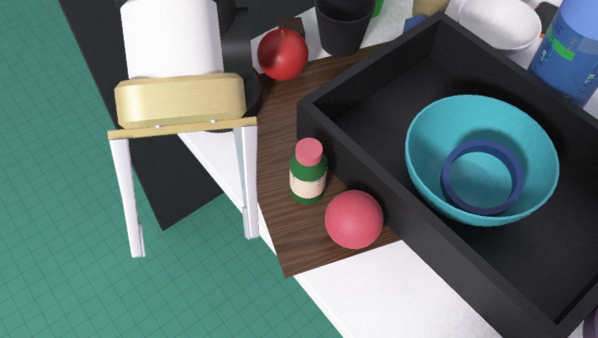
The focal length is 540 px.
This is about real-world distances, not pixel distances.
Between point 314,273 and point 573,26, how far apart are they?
40.8cm

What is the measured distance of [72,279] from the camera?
5.107ft

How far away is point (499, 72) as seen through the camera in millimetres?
711

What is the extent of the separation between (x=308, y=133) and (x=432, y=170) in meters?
0.164

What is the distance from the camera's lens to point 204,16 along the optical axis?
33.4cm

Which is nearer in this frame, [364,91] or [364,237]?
[364,237]

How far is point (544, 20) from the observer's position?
0.842m

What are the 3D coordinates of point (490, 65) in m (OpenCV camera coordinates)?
(0.254, -0.137, 0.717)

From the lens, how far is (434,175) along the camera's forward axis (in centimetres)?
68.2

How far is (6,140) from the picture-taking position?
1.821 meters

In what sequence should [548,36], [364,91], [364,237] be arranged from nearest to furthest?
[364,237] → [548,36] → [364,91]

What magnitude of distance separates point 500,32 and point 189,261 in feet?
3.608

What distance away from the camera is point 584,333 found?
1.897 ft

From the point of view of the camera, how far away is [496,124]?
0.681m

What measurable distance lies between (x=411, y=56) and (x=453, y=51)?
5.9 cm

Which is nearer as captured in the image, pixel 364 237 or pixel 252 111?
pixel 364 237

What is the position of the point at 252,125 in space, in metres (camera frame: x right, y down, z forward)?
(-0.031, -0.029, 0.362)

